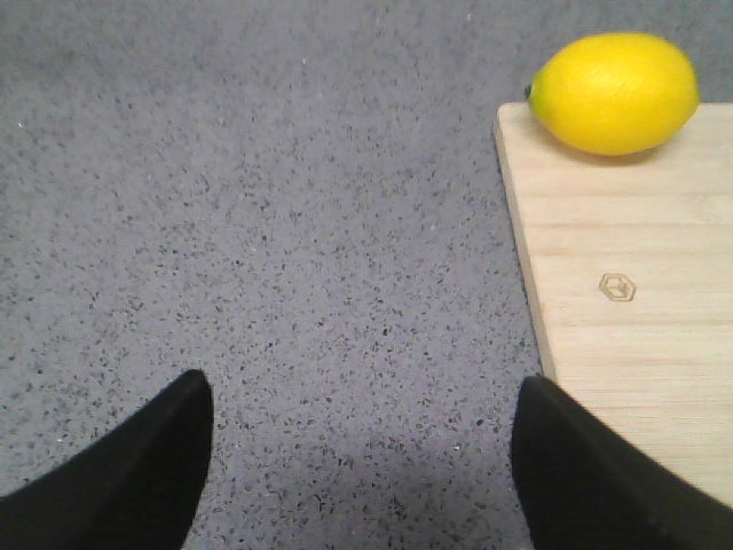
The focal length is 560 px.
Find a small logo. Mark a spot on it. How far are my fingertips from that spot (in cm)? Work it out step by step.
Where the fingertips would meet: at (365, 412), depth ≈ 11.6 cm
Small logo: at (619, 285), depth ≈ 28.2 cm
Ahead = object depth - fingertip depth = 28.2 - 11.6 = 16.6 cm
Right of the fingertips ≈ 12.5 cm
Down from the fingertips ≈ -1.6 cm
Total distance = √(ahead² + right² + down²) = √(16.6² + 12.5² + (-1.6)²) = 20.8 cm
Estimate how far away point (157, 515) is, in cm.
8.6
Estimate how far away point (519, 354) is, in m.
0.280
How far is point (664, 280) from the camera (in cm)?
28.4
